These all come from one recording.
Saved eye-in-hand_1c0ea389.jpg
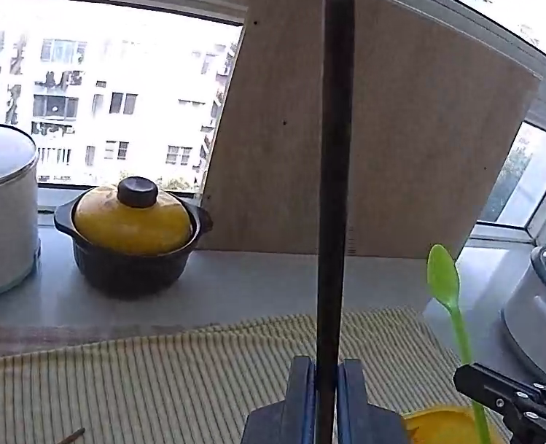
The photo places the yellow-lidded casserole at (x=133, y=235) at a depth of 49.3 cm.
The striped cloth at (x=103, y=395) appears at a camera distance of 39.2 cm.
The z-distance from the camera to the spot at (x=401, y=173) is 71.8 cm.
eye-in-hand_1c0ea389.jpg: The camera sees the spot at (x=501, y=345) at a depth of 66.3 cm.
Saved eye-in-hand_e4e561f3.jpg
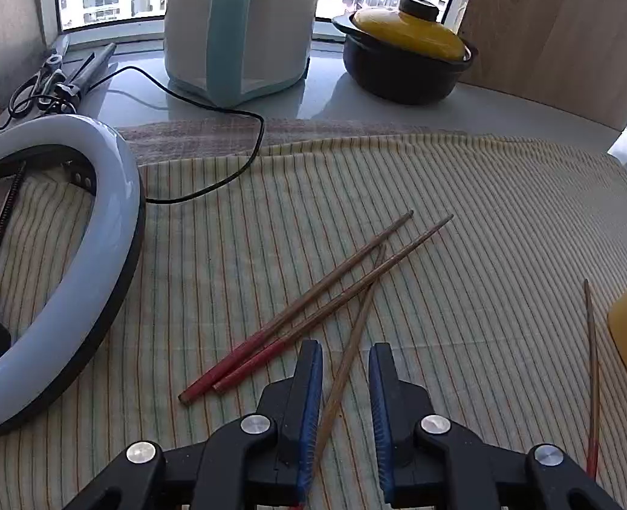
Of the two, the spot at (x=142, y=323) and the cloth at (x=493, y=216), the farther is the cloth at (x=493, y=216).
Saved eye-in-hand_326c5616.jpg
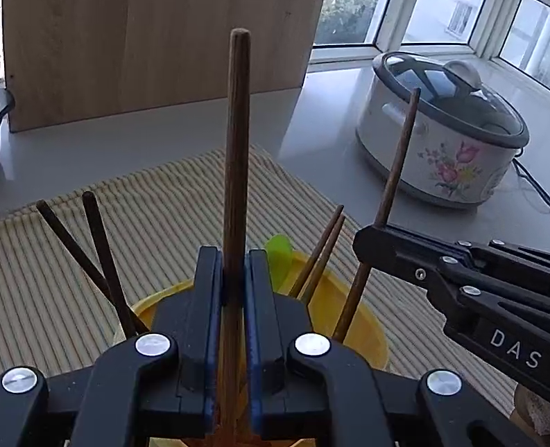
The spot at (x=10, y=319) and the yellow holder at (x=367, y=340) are 29.2 cm apart.
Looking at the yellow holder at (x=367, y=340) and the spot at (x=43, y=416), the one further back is the yellow holder at (x=367, y=340).
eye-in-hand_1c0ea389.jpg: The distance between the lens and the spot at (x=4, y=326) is 42.2 cm.
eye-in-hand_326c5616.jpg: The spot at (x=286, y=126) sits 69.6 cm from the camera.
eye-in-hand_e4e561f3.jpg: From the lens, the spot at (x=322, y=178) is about 30.3 cm away.
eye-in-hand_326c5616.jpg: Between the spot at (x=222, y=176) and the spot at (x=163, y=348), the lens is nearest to the spot at (x=163, y=348).
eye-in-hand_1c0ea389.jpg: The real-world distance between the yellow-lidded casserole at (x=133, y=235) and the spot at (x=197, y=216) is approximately 10.7 cm.
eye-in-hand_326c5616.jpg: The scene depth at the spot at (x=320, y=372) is 7.9 cm.
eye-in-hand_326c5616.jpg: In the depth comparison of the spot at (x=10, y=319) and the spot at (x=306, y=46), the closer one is the spot at (x=10, y=319).
